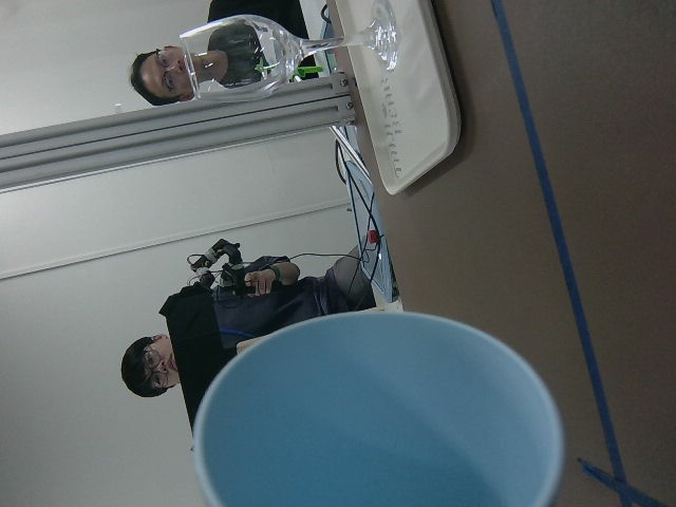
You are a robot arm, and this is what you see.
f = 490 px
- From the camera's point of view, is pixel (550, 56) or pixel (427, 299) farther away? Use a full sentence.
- Checking pixel (427, 299) against pixel (550, 56), the farther from the camera turns out to be pixel (427, 299).
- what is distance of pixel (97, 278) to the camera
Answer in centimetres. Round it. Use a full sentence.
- In camera coordinates, pixel (97, 278) has a depth of 242 centimeters.
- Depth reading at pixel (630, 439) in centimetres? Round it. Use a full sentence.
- Looking through the camera, pixel (630, 439) is about 27 centimeters away.
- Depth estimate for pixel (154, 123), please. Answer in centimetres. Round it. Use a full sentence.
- The estimated depth of pixel (154, 123) from the camera is 63 centimeters.
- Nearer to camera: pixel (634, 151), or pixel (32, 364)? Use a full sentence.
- In the comparison between pixel (634, 151) and pixel (32, 364), the closer to the camera is pixel (634, 151).
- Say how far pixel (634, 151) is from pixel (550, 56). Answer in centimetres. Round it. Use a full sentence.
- As the crow flies, pixel (634, 151) to pixel (550, 56) is 7 centimeters.
